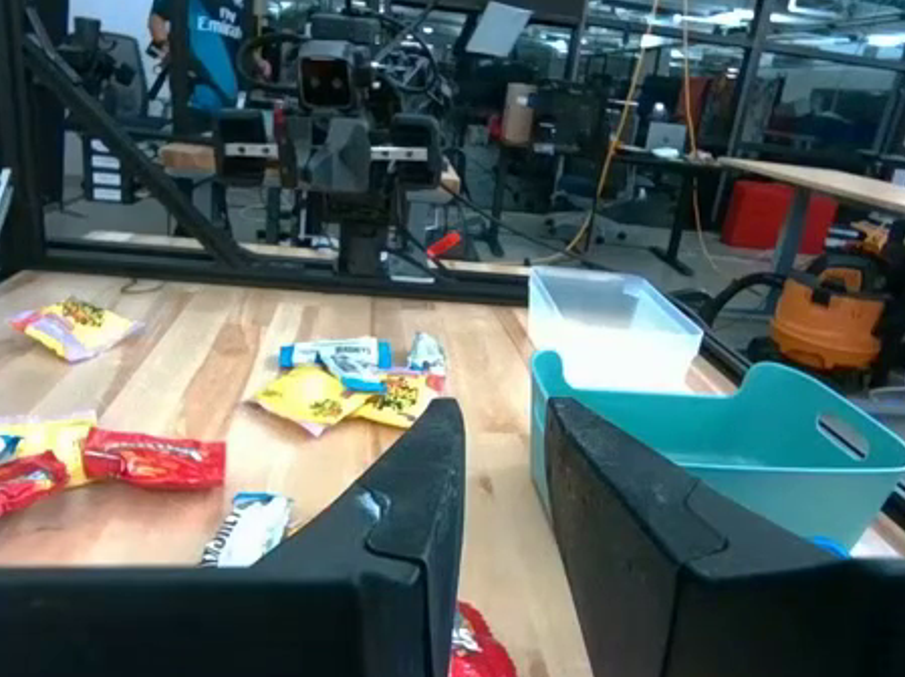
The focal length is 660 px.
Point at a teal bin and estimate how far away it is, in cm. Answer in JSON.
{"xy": [779, 444], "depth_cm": 46.1}
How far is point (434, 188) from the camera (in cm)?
56.2
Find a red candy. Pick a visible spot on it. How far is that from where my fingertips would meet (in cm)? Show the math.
Where the fingertips would meet: pixel (521, 437), depth ≈ 10.9 cm
Red candy: pixel (170, 464), depth ≈ 37.9 cm
Forward = object depth − fingertip depth = 37.9 − 10.9 = 27.0 cm
Right of the fingertips ≈ -17.7 cm
Down from the fingertips ≈ 6.2 cm
Distance = √(forward² + right² + down²) = √(27.0² + (-17.7)² + 6.2²) = 32.9 cm
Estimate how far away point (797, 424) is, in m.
0.45
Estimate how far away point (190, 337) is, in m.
0.58
